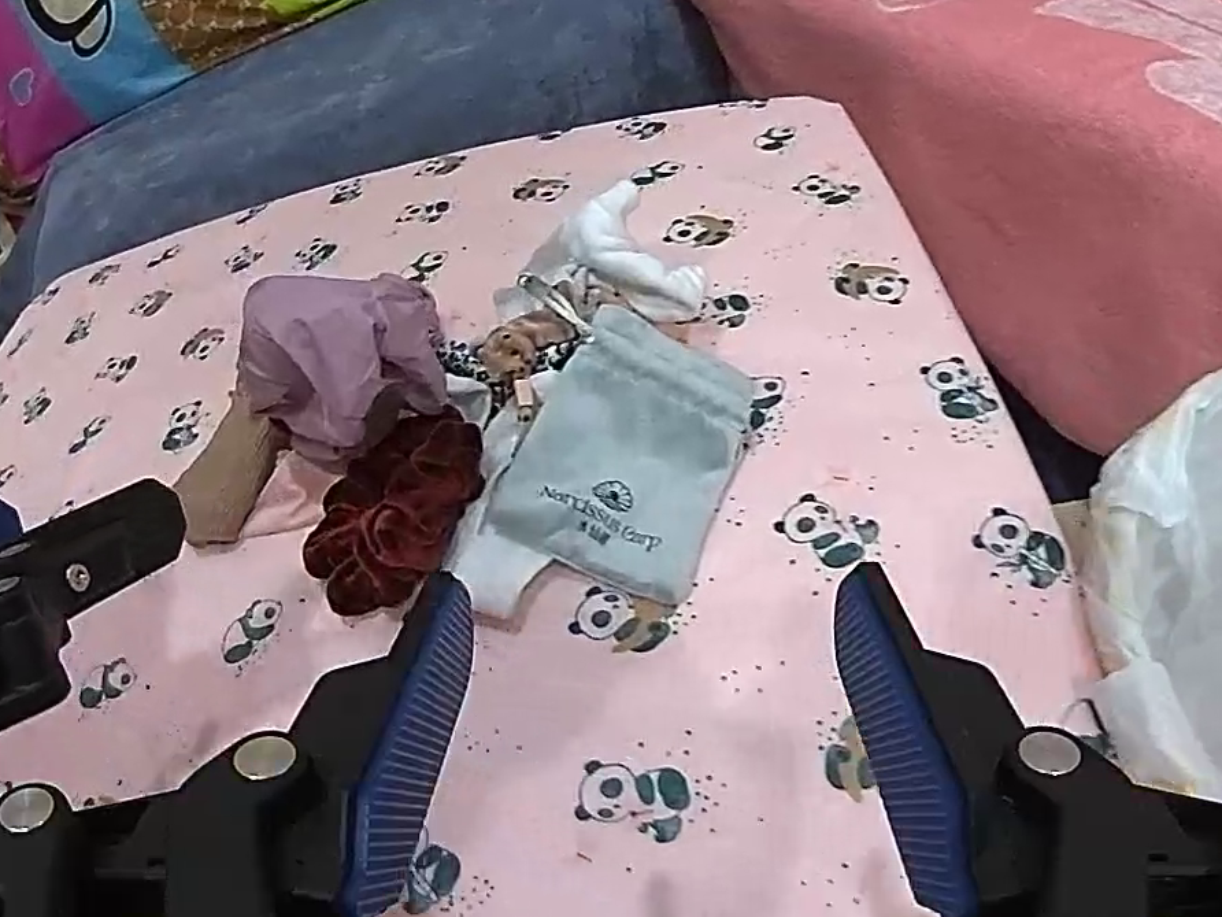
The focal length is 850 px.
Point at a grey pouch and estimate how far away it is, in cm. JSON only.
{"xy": [622, 480], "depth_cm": 30.4}
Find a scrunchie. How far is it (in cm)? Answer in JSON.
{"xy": [389, 507], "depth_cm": 28.5}
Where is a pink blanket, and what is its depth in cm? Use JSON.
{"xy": [1198, 125], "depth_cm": 37.2}
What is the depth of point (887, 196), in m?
0.442
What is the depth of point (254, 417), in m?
0.347
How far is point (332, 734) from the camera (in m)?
0.083
